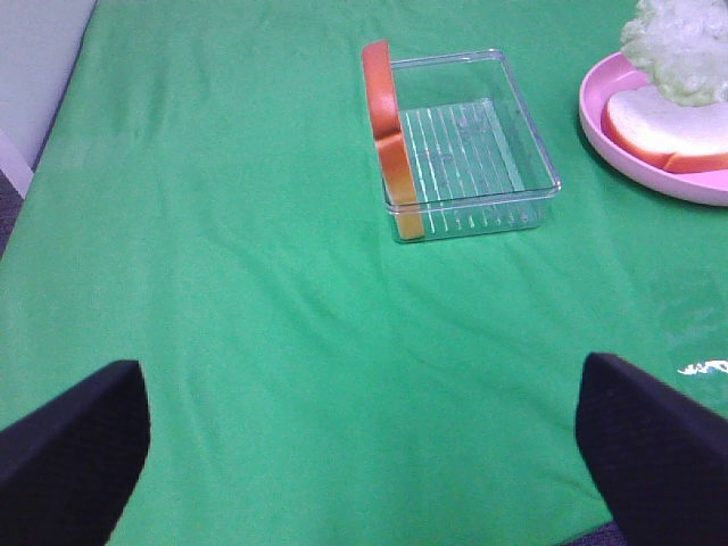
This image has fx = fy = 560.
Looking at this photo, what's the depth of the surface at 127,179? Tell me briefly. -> 20.9 in.
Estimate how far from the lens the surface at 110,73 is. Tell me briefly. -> Somewhere near 25.4 in.
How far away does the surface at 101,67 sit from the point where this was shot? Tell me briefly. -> Around 25.7 in.
